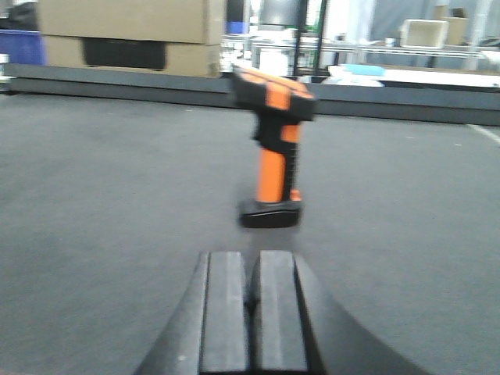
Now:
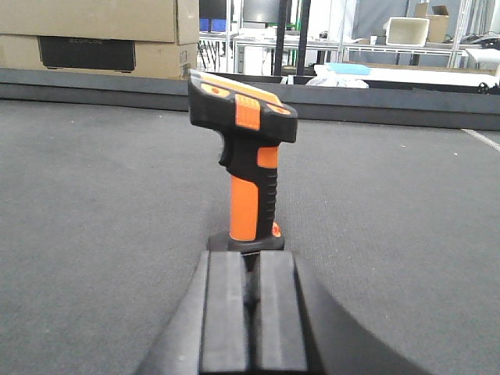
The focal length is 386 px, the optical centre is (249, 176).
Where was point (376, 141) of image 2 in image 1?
[386, 133]
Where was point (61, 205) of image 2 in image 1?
[114, 178]
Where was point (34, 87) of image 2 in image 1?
[75, 84]
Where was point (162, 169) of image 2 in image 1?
[194, 153]
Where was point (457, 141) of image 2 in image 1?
[461, 134]
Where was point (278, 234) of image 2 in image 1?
[297, 199]
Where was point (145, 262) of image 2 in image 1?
[188, 219]
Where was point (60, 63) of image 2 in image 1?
[99, 62]
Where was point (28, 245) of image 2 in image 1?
[93, 205]
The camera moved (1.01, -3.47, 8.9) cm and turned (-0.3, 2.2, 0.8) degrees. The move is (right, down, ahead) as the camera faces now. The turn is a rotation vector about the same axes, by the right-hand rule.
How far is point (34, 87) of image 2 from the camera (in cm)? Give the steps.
Match in image 1: (75, 84)
Lens distortion: small
Without the rotation = (75, 84) rotated by (0.3, -2.2, -0.8) degrees = (55, 83)
Shift in x = 55 - 34 = 21 px
Pixels from centre = 55 - 249 = -194 px
Depth = (focal length × move right - pixels from centre × move ahead) / shift = (386 × 1.01 - (-194) × 8.9) / 21 = (389.86 - (-1726.6)) / 21 = 2116.46 / 21 = 100.8 cm
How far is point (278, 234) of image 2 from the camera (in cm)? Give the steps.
Match in image 1: (297, 199)
Lens distortion: small
Without the rotation = (297, 199) rotated by (0.3, -2.2, -0.8) degrees = (282, 196)
Shift in y = 196 - 234 = -38 px
Pixels from centre = 196 - 176 = 20 px
Depth = (focal length × move down - pixels from centre × move ahead) / shift = (386 × (-3.47) - 20 × 8.9) / (-38) = (-1339.42 - 178) / (-38) = -1517.42 / (-38) = 39.9 cm
